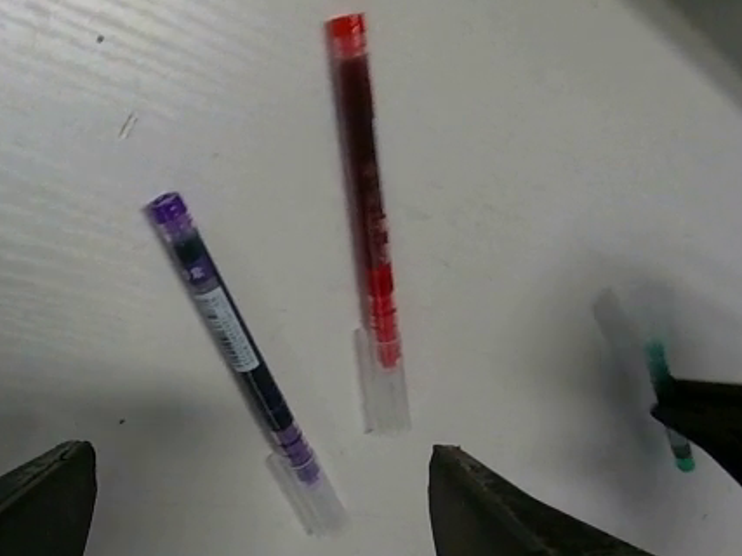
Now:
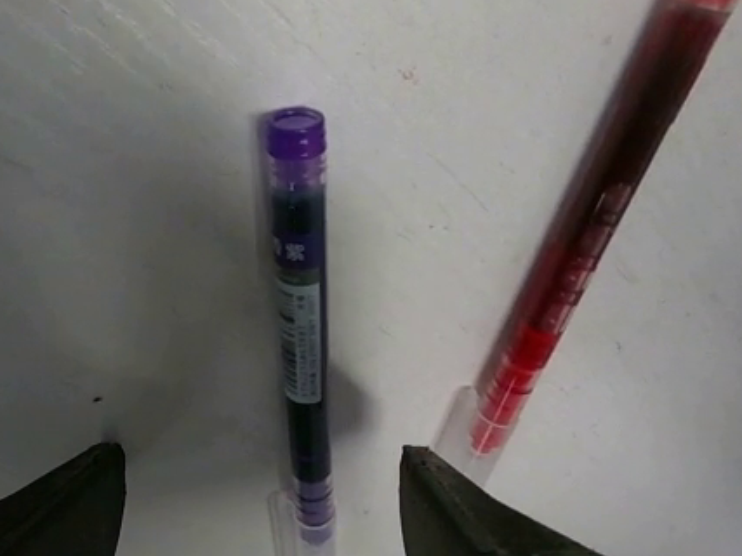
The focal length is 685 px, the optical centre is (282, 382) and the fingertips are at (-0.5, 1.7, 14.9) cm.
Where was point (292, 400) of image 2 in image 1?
[241, 371]
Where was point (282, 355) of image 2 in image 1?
[220, 343]
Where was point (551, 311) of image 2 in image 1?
[375, 252]
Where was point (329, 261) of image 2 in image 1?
[221, 271]
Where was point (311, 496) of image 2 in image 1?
[288, 440]
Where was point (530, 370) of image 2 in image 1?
[387, 296]
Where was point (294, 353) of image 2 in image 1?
[227, 338]
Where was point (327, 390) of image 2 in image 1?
[261, 355]
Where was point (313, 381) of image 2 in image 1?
[248, 351]
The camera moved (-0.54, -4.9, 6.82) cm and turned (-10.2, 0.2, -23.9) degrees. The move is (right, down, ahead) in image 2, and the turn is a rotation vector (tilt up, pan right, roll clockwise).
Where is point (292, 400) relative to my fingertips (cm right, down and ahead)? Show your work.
Same point in image 1: (241, 371)
Lens distortion: small
With the camera's turn undone = (241, 371) rotated by (10.2, -0.2, 23.9) degrees = (271, 234)
Parallax in y = 234 - 400 = -166 px
Pixels from centre = 234 - 382 = -148 px
Depth = (focal length · move down - pixels from centre · move ahead) / parallax = (685 · (-4.9) - (-148) · 6.82) / (-166) = (-3356.5 - (-1009.36)) / (-166) = -2347.14 / (-166) = 14.1 cm
Right of the camera = (x - centre x) · depth / focal length = (292 - 282) · 14.1 / 685 = 0.2 cm
Down from the camera = (y - centre y) · depth / focal length = (400 - 382) · 14.1 / 685 = 0.4 cm
From the fingertips = (right, down, depth) - fingertips = (0.2, 0.4, 14.1) - (-0.5, 1.7, 14.9) = (0.7, -1.3, -0.8) cm
If I closed now, would that point be between the fingertips? maybe
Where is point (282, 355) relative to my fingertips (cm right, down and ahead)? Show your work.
Same point in image 1: (220, 343)
Lens distortion: small
With the camera's turn undone = (220, 343) rotated by (10.2, -0.2, 23.9) degrees = (263, 198)
Parallax in y = 198 - 355 = -157 px
Pixels from centre = 198 - 382 = -184 px
Depth = (focal length · move down - pixels from centre · move ahead) / parallax = (685 · (-4.9) - (-184) · 6.82) / (-157) = (-3356.5 - (-1254.88)) / (-157) = -2101.62 / (-157) = 13.4 cm
Right of the camera = (x - centre x) · depth / focal length = (282 - 282) · 13.4 / 685 = 0.0 cm
Down from the camera = (y - centre y) · depth / focal length = (355 - 382) · 13.4 / 685 = -0.5 cm
From the fingertips = (right, down, depth) - fingertips = (0.0, -0.5, 13.4) - (-0.5, 1.7, 14.9) = (0.5, -2.2, -1.5) cm
If I closed now, would that point be between the fingertips? no
